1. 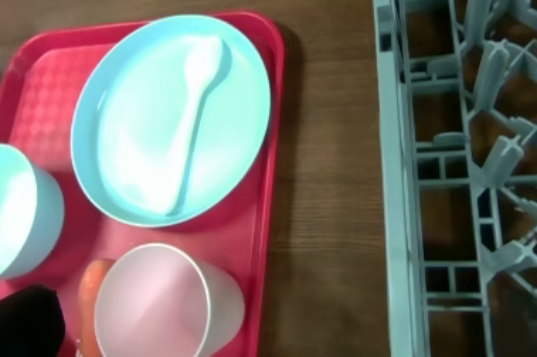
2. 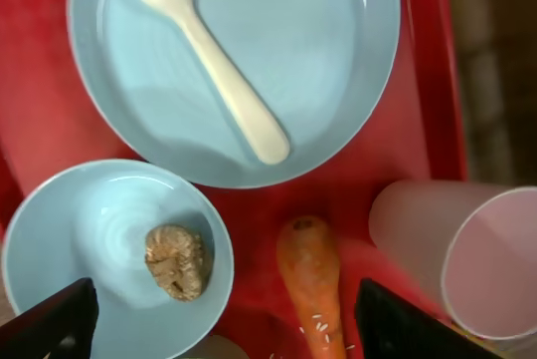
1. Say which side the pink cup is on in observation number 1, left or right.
left
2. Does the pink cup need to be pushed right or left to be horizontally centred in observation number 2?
left
